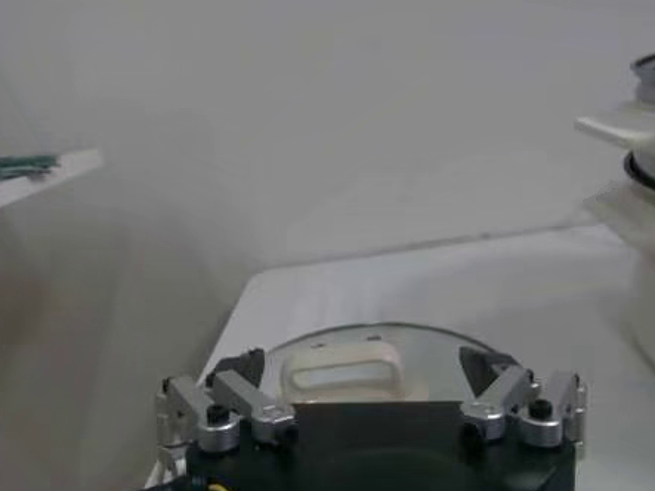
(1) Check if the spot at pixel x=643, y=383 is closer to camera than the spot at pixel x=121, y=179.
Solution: Yes
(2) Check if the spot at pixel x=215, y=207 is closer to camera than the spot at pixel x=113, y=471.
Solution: Yes
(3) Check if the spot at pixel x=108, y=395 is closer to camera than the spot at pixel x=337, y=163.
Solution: No
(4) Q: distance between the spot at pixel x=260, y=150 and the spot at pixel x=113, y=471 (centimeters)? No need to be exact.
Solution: Approximately 62 centimeters
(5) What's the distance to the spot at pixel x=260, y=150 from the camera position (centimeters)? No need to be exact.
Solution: Approximately 63 centimeters
